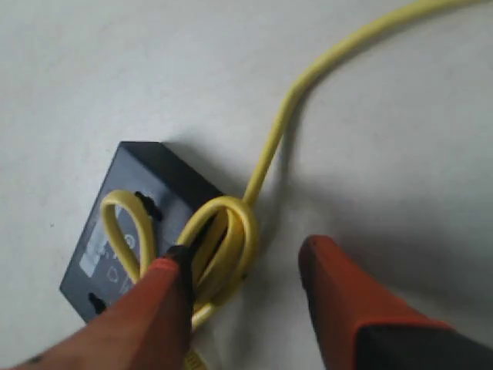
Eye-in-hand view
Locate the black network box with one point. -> x=158, y=176
